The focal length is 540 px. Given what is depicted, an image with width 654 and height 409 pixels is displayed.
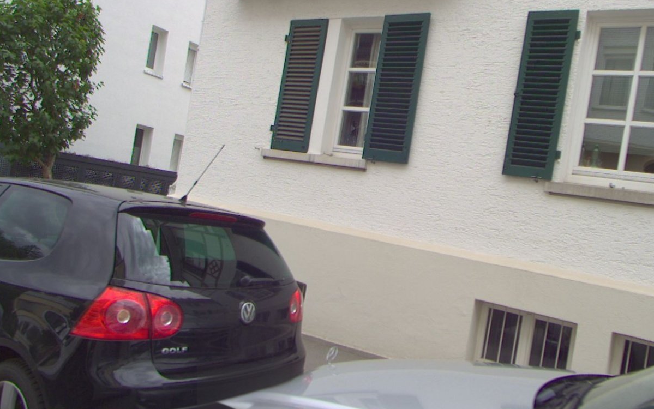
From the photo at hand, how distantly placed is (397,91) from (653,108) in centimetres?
255

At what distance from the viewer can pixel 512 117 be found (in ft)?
16.9

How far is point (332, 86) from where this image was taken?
21.5ft

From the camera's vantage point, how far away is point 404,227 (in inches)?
228

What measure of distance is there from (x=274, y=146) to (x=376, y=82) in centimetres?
157

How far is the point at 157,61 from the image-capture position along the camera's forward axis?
16.2 m

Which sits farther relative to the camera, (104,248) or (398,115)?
(398,115)

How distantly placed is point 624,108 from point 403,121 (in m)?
2.20

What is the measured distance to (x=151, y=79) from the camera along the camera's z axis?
15.8m

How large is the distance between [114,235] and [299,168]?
402 centimetres

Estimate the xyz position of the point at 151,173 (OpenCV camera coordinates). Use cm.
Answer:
(-429, -73, 1387)

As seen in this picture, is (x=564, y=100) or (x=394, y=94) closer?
(x=564, y=100)

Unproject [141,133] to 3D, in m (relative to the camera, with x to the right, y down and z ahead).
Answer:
(-5.32, -1.97, 16.29)

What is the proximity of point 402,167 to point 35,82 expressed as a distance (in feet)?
28.6

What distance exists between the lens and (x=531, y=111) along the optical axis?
4998mm

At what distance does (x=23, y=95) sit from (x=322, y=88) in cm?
697

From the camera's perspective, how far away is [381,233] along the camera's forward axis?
19.5ft

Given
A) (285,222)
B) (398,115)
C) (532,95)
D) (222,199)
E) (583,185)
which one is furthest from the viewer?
(222,199)

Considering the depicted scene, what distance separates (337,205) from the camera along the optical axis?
632cm

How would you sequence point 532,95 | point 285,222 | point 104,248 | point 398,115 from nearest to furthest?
point 104,248 → point 532,95 → point 398,115 → point 285,222

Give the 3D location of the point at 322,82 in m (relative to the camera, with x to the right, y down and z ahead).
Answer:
(-0.04, -1.42, 6.61)

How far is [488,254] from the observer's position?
16.9 ft

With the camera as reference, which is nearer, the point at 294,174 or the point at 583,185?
the point at 583,185
